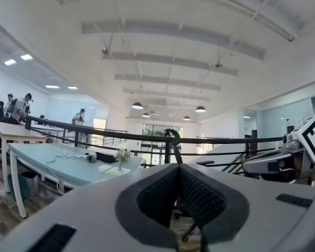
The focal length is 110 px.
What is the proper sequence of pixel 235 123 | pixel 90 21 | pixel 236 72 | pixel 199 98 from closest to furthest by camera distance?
pixel 90 21
pixel 236 72
pixel 235 123
pixel 199 98

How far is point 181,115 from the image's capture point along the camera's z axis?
20.627ft

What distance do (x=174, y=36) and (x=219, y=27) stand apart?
1.188 m

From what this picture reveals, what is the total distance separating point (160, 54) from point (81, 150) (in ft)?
12.049

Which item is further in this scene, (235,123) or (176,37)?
(235,123)

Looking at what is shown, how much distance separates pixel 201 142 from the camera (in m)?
1.355

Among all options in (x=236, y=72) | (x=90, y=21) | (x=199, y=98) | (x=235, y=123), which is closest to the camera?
(x=90, y=21)

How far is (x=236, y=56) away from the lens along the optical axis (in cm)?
260.9

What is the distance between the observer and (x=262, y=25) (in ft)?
3.632

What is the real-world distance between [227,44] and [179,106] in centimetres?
426.6

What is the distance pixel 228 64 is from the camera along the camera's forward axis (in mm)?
3170

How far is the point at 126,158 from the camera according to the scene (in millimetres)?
1166

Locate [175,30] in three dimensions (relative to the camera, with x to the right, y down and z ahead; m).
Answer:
(0.367, -2.410, 2.147)

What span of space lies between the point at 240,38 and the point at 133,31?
294.1cm

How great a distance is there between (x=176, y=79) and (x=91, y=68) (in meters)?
3.603

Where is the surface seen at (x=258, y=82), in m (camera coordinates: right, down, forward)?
(3.511, -1.413, 2.650)

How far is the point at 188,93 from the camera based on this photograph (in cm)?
571.2

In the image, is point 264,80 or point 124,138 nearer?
point 124,138

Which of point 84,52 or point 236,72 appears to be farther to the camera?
point 236,72

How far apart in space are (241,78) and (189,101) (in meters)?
3.144

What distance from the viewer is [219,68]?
3.486 m

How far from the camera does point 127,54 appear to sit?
3.570 meters

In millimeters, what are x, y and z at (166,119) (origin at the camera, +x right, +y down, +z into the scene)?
(519, -374, 6368)
